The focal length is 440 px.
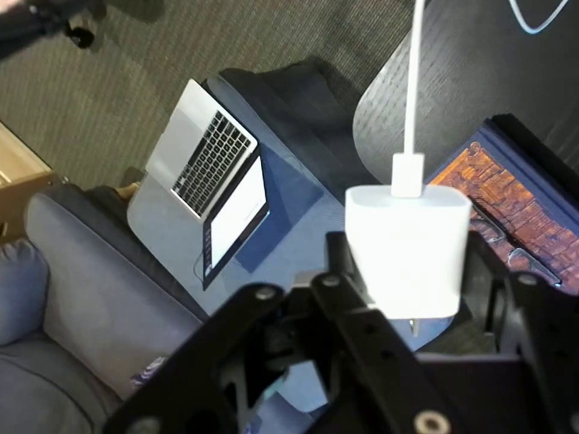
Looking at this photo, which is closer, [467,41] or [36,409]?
[467,41]

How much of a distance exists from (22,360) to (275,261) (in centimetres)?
108.4

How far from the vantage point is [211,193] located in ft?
3.587

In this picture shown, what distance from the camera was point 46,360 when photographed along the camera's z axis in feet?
5.318

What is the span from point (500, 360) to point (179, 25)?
1597 mm

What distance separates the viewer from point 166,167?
1138 millimetres

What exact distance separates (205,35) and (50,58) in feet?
2.488

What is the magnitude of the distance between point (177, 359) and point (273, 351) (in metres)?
0.029

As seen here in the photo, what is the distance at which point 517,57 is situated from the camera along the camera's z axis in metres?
0.449

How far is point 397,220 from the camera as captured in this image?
0.151 m

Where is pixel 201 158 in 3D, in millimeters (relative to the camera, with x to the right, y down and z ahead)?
(-207, -139, 1067)

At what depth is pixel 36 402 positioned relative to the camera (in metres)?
1.506

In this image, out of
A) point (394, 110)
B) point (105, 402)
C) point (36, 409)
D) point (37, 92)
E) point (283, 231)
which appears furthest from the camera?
point (37, 92)

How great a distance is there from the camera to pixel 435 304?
0.157 m

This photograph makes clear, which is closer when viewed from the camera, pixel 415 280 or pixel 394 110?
pixel 415 280

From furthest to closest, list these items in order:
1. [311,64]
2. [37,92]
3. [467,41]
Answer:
1. [37,92]
2. [311,64]
3. [467,41]

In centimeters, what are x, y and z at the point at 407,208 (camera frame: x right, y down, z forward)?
(4.1, -0.3, 15.1)

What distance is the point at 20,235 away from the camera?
2.163 m

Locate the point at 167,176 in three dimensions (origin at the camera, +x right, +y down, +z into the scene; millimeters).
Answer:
(-305, -101, 1148)

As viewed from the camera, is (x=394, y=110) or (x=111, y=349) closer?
(x=394, y=110)

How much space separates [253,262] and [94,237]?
598 mm

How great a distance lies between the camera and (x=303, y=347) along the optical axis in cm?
11.9

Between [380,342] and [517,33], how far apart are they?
466 millimetres
